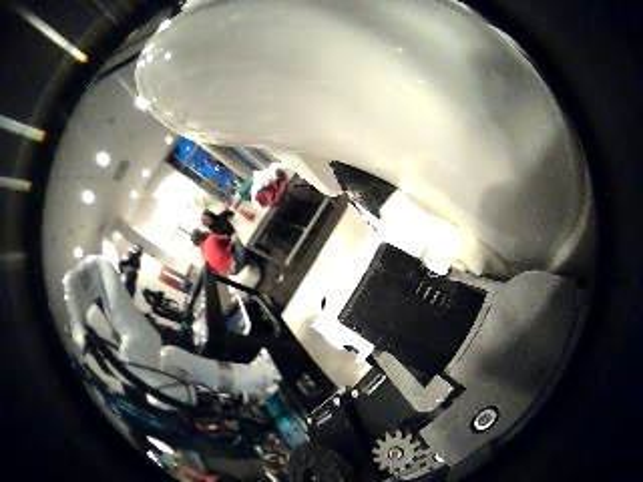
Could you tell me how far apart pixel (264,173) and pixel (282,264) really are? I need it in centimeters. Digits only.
96
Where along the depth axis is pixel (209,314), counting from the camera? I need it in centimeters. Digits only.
57
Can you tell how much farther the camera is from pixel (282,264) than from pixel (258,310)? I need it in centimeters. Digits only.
64
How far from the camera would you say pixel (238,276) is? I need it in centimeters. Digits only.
189
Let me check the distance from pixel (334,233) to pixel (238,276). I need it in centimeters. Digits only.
183
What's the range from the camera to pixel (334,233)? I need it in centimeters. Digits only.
61
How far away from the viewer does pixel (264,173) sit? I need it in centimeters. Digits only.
144
